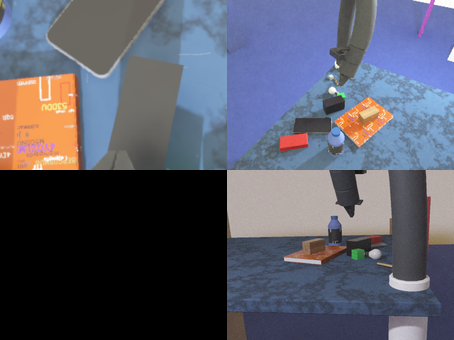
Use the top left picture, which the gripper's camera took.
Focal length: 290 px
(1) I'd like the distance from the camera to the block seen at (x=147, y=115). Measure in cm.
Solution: 21.7 centimetres
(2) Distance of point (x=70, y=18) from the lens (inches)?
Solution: 11.5 inches
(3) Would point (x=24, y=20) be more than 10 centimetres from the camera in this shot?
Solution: Yes
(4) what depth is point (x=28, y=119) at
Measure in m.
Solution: 0.271 metres
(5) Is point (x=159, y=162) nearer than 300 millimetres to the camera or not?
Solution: Yes
